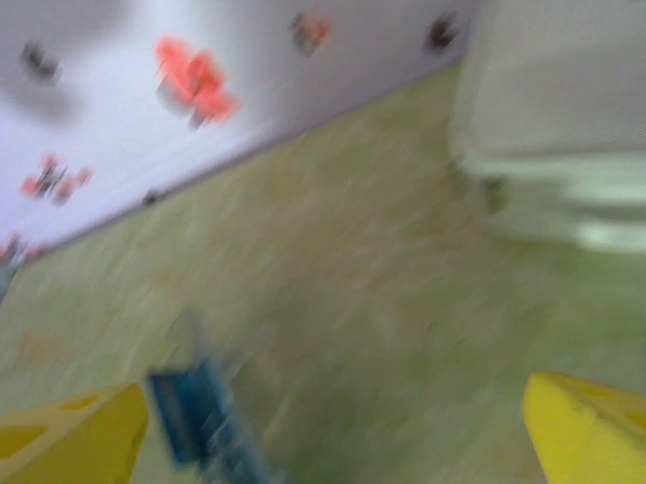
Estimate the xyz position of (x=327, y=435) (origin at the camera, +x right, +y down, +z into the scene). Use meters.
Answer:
(0.001, 0.149, 0.304)

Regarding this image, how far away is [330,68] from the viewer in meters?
0.470

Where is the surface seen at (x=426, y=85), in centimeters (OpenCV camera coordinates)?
(11.5, -18.1, 44.9)

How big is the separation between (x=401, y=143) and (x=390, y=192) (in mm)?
63

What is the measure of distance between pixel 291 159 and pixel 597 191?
0.350m

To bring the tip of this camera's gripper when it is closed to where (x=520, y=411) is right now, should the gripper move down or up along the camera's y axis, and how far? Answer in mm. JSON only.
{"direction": "down", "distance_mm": 73}

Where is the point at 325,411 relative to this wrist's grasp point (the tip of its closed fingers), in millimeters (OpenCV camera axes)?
(-2, 99, 221)

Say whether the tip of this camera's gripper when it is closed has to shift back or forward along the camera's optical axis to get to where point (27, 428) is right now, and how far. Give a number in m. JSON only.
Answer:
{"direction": "back", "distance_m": 0.021}

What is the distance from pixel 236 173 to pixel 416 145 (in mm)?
255

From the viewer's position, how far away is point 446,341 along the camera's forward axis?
295 millimetres

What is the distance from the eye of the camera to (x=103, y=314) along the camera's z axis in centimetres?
53.0

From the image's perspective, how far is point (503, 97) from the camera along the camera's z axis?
263 millimetres

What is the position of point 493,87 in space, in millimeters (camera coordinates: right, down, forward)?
(116, -108, 271)

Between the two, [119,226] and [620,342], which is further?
[119,226]

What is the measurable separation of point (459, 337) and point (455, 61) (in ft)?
1.061

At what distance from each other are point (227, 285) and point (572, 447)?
398mm

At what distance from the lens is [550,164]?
22.3 centimetres

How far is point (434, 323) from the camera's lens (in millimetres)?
307

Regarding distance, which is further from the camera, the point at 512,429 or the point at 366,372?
the point at 366,372

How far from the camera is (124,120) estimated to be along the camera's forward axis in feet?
1.715

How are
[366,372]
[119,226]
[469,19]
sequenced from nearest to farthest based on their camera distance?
[366,372] → [469,19] → [119,226]

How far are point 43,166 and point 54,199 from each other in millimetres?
74

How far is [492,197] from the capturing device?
0.863 ft

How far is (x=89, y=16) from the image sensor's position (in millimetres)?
417

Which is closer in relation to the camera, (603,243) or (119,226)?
(603,243)

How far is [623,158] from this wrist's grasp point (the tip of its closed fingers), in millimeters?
208

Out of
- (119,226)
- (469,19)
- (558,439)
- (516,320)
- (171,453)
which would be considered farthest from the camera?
(119,226)
